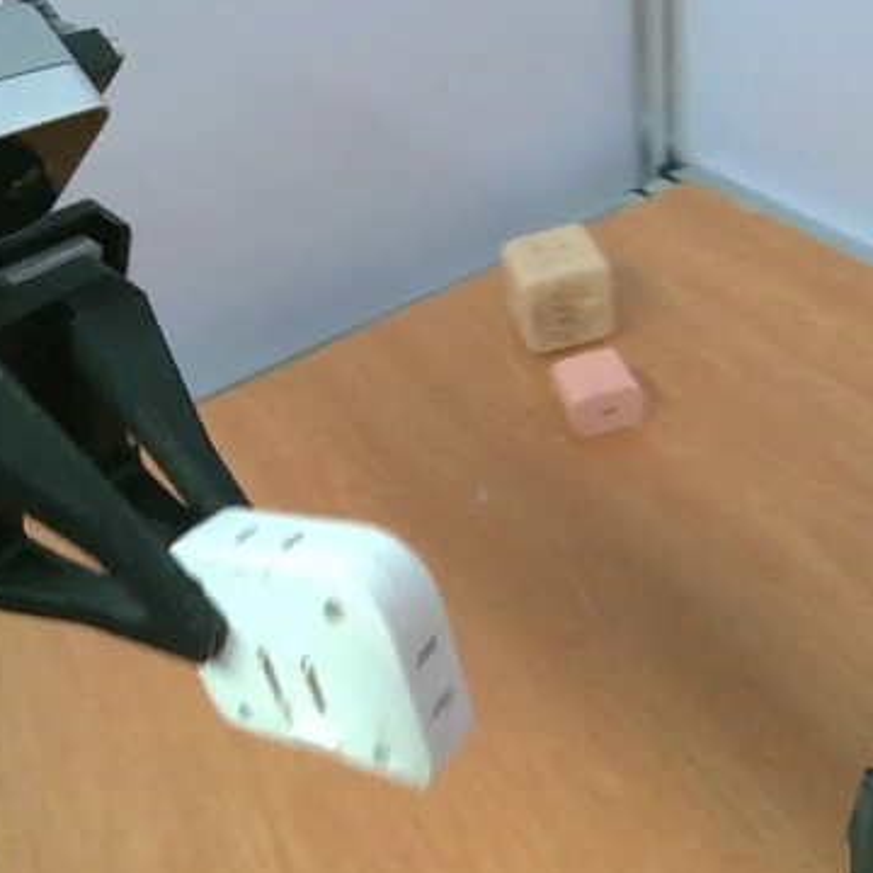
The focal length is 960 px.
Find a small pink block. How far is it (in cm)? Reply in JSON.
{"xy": [597, 389], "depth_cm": 53.3}
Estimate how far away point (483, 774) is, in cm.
40.8
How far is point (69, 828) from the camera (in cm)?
42.9
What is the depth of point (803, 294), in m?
0.60
